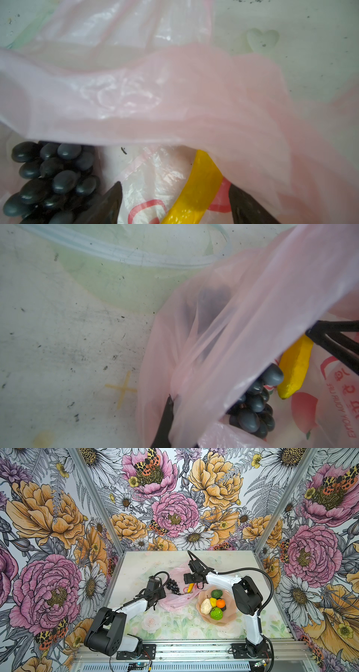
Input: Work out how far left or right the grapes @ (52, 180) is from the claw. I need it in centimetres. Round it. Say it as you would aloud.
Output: Eleven centimetres to the left.
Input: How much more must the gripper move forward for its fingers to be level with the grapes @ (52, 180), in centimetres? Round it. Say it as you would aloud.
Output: Two centimetres.
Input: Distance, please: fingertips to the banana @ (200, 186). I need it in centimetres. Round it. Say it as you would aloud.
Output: Three centimetres.
